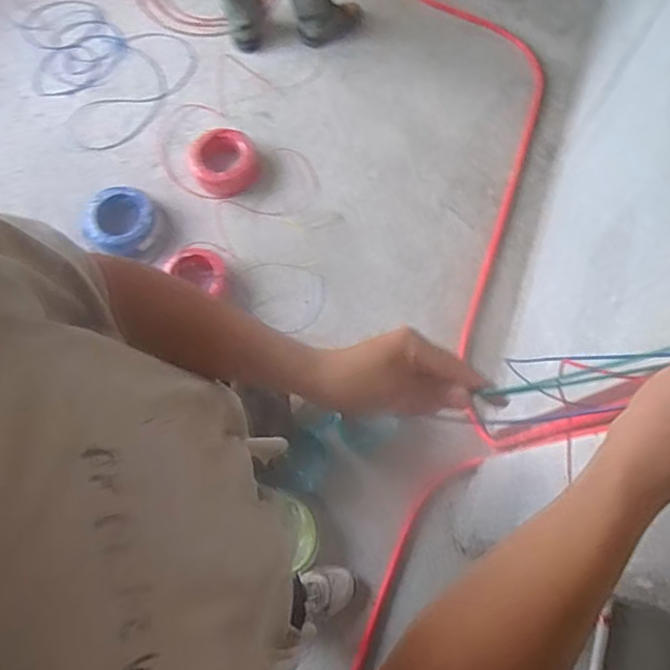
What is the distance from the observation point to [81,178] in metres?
1.815

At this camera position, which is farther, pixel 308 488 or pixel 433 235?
pixel 433 235

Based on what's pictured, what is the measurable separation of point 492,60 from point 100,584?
81.97 inches

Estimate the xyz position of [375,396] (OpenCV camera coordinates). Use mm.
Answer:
(34, 49, 462)

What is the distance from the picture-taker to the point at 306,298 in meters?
1.726

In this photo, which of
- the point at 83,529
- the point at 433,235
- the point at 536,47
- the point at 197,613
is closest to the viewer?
the point at 83,529

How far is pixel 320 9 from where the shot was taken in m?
1.850

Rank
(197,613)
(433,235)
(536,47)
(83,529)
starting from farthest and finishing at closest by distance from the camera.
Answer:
(536,47) → (433,235) → (197,613) → (83,529)

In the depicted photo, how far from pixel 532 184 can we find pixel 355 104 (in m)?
0.667

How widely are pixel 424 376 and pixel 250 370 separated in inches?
5.59

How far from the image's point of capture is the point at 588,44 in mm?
1866

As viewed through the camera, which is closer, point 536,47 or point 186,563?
point 186,563

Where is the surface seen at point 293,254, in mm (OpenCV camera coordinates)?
(-127, -254, 1745)

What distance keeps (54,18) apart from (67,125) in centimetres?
53.7

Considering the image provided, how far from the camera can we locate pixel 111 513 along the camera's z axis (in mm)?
278

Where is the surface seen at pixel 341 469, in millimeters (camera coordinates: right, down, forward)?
(22, 353, 1543)

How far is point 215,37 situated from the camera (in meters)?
2.000

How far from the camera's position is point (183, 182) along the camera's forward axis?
5.942 ft

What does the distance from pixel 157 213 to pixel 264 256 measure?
1.173 ft

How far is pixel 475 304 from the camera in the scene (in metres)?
1.686

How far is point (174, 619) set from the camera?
287 millimetres

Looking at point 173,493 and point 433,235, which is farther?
point 433,235

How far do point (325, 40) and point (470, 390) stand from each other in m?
1.859
